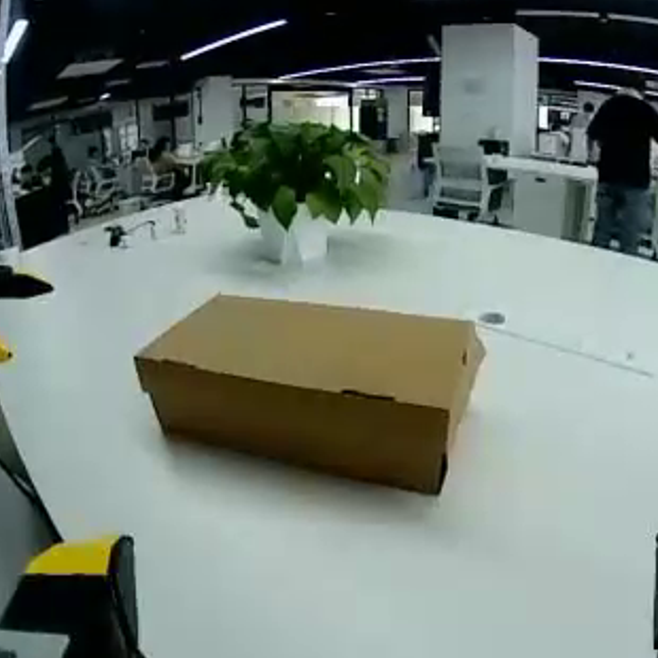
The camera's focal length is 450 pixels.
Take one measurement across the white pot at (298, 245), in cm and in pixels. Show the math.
Real size ≈ 14.0 cm
Edge pixels: (263, 239), (328, 232)
Size in pixels = √((328 - 263)² + (239 - 232)²) = 65 px
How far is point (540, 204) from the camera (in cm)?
309.9
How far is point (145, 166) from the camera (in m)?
5.08
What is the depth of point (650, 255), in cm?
265.7
